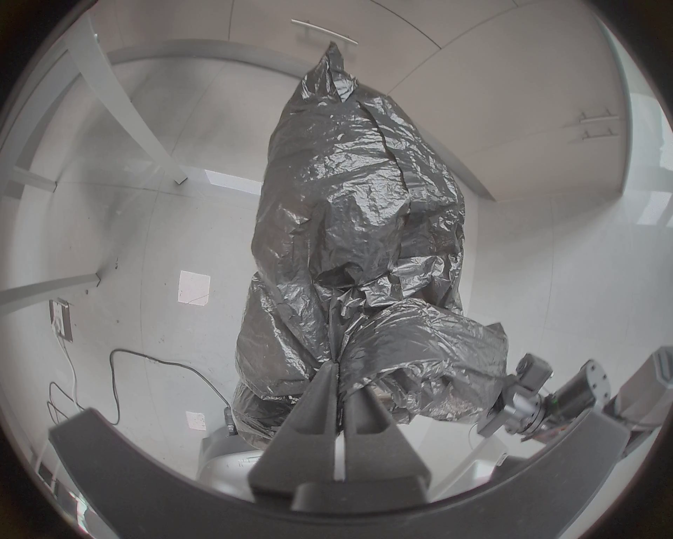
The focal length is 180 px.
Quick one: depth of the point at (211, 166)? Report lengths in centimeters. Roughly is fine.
about 34 cm

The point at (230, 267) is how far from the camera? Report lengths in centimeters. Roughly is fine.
about 37 cm

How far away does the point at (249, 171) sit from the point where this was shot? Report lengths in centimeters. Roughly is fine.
about 38 cm

